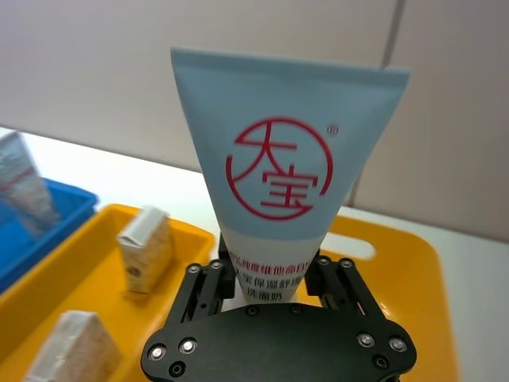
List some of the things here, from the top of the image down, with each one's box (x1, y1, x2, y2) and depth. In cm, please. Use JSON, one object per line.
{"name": "blue plastic bin", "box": [0, 180, 97, 293], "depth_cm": 46.9}
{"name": "yellow plastic bin", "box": [0, 205, 214, 382], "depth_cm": 42.9}
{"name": "small beige box", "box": [117, 206, 173, 293], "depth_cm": 35.6}
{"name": "yellow plastic bin", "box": [297, 216, 460, 382], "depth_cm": 38.0}
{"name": "small beige box", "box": [24, 310, 122, 382], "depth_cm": 26.8}

